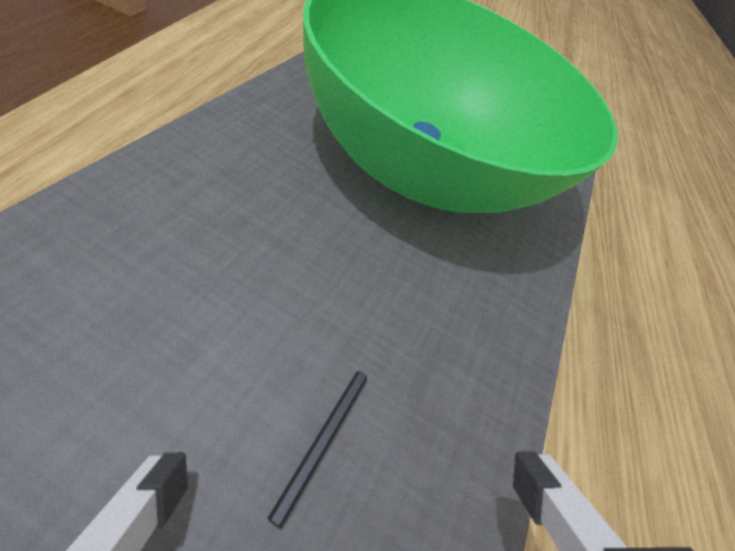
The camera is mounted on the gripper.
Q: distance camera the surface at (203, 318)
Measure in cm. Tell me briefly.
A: 17.2 cm.
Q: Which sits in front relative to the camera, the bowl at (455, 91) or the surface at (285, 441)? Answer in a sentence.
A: I'd say the surface at (285, 441).
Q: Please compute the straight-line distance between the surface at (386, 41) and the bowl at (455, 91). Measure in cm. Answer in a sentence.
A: It's about 6.6 cm.
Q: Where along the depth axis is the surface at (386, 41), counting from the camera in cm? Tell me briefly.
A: 29.2 cm from the camera.
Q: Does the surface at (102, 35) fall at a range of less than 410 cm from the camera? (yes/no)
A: yes
